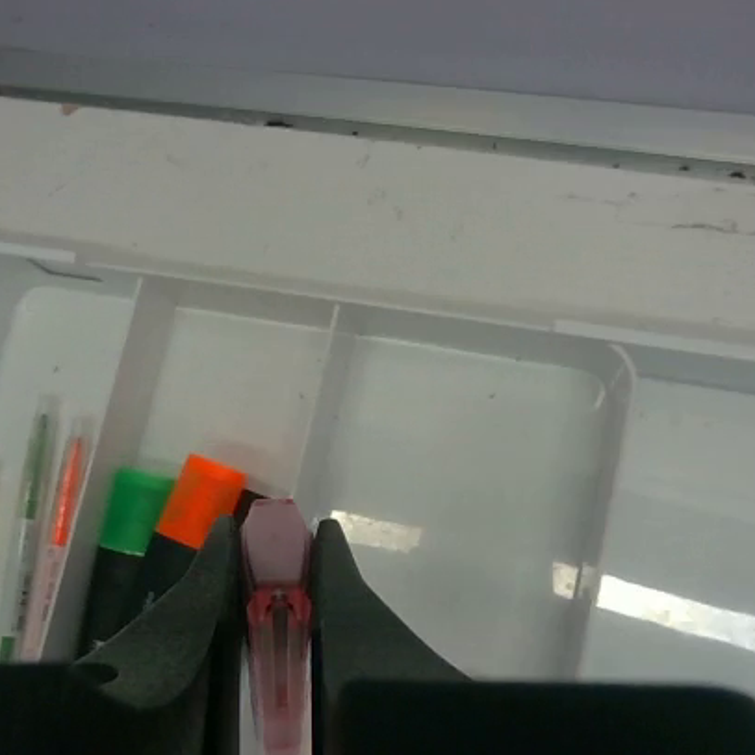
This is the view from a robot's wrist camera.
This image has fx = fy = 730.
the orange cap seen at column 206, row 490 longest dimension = 31 millimeters.
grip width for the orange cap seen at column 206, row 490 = 21 millimeters.
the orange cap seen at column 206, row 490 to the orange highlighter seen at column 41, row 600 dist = 88 millimeters.
